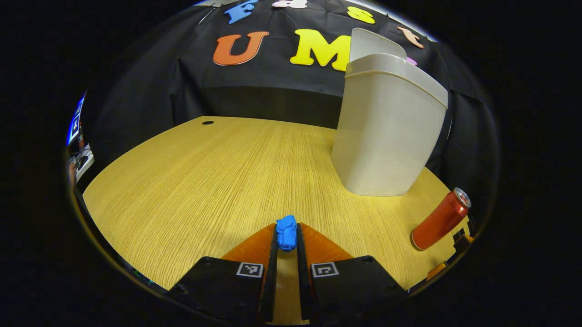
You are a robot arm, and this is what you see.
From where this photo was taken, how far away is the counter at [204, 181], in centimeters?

20.6 cm.

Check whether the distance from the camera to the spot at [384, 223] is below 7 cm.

No.

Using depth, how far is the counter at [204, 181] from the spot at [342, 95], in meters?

0.614 m.

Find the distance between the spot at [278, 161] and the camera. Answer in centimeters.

29.3 cm.

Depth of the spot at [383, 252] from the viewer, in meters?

0.127 m.

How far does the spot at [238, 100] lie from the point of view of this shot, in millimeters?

571 mm.

